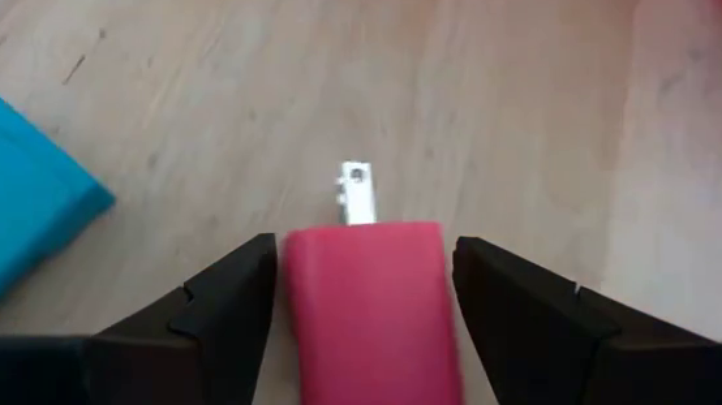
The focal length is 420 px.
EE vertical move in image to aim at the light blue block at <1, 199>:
Up.
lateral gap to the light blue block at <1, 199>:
Left by 8 centimetres.
